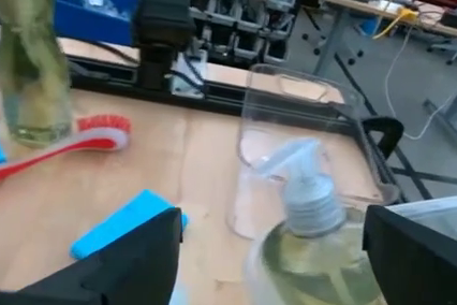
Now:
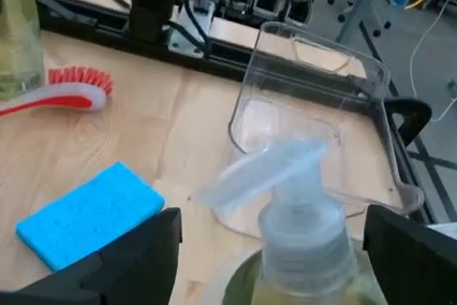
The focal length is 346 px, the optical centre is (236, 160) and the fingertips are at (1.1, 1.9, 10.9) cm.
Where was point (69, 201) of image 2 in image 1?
[110, 224]
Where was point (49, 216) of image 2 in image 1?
[96, 237]
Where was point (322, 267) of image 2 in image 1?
[323, 217]
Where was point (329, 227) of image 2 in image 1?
[324, 189]
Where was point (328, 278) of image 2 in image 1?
[327, 225]
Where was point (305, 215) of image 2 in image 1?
[308, 183]
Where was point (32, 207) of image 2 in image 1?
[80, 231]
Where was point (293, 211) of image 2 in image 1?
[301, 181]
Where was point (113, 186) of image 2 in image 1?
[144, 209]
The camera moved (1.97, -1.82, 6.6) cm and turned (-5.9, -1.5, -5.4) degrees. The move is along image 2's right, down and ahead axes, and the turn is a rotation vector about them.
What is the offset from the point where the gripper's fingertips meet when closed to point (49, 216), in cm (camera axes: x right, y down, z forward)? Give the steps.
Same point in image 1: (96, 237)
Lens distortion: small
Without the rotation = (96, 237) rotated by (5.9, 1.5, 5.4) degrees = (104, 187)
Parallax in x = 104 - 49 = 55 px
Pixels from centre = 104 - 236 = -132 px
Depth = (focal length * move right - pixels from centre * move ahead) / parallax = (346 * 1.97 - (-132) * 6.6) / 55 = (681.62 - (-871.2)) / 55 = 1552.82 / 55 = 28.2 cm
Right of the camera = (x - centre x) * depth / focal length = (49 - 236) * 28.2 / 346 = -15.2 cm
Down from the camera = (y - centre y) * depth / focal length = (216 - 160) * 28.2 / 346 = 4.6 cm
Offset = (right, down, depth) - fingertips = (-15.2, 4.6, 28.2) - (1.1, 1.9, 10.9) = (-16.3, 2.7, 17.3) cm
Between the fingers? no
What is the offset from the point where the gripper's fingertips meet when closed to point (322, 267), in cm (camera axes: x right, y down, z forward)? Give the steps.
Same point in image 1: (323, 217)
Lens distortion: small
Without the rotation = (323, 217) rotated by (5.9, 1.5, 5.4) degrees = (327, 189)
Parallax in y = 189 - 267 = -78 px
Pixels from centre = 189 - 160 = 29 px
Depth = (focal length * move down - pixels from centre * move ahead) / parallax = (346 * (-1.82) - 29 * 6.6) / (-78) = (-629.72 - 191.4) / (-78) = -821.12 / (-78) = 10.5 cm
Right of the camera = (x - centre x) * depth / focal length = (322 - 236) * 10.5 / 346 = 2.6 cm
Down from the camera = (y - centre y) * depth / focal length = (267 - 160) * 10.5 / 346 = 3.2 cm
Offset = (right, down, depth) - fingertips = (2.6, 3.2, 10.5) - (1.1, 1.9, 10.9) = (1.5, 1.3, -0.4) cm
Between the fingers? maybe
